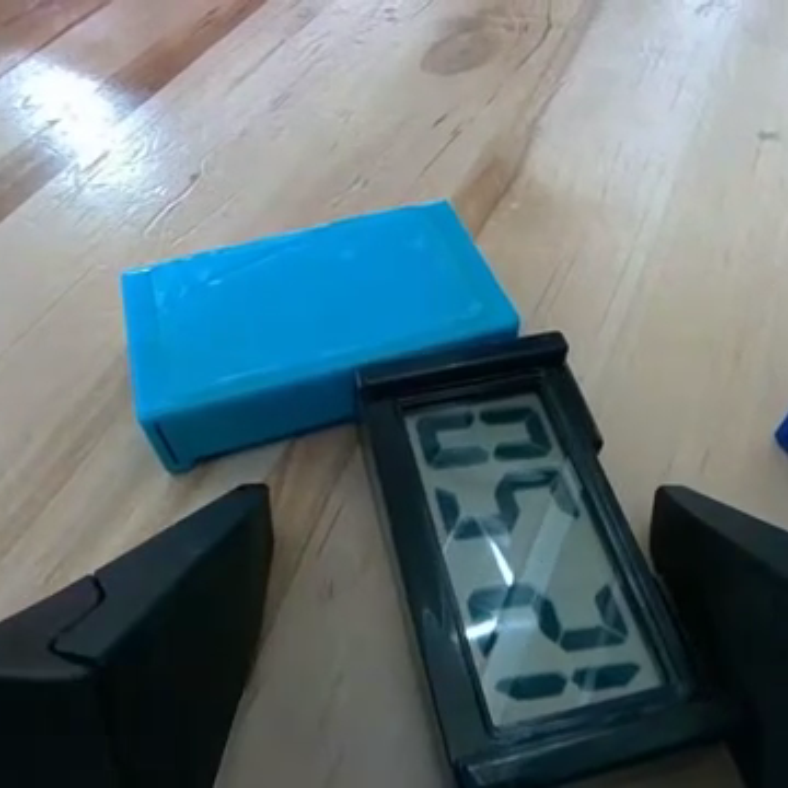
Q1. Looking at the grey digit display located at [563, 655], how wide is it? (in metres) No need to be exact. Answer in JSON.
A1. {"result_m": 0.02}

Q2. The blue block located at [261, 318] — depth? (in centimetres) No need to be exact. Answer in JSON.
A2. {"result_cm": 11}

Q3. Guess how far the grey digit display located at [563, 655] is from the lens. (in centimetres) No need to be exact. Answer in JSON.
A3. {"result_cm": 9}

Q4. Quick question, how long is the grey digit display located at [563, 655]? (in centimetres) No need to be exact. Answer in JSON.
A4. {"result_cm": 4}

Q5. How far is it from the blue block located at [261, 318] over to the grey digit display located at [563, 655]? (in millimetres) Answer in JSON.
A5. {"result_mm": 67}

